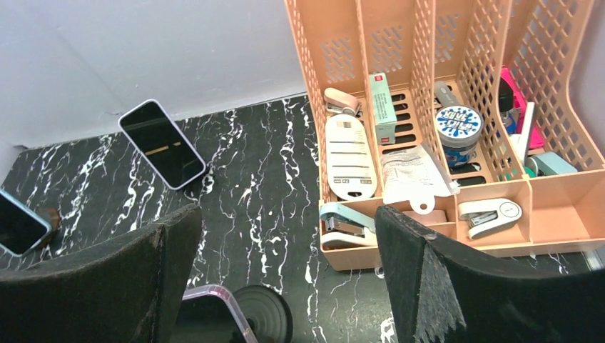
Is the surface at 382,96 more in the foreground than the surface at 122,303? no
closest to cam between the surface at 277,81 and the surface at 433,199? surface at 433,199
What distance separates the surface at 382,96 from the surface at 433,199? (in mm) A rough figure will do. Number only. 225
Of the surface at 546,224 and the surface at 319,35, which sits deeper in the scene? surface at 319,35
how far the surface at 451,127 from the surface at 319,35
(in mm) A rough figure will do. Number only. 239
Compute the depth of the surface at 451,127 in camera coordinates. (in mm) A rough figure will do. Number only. 425
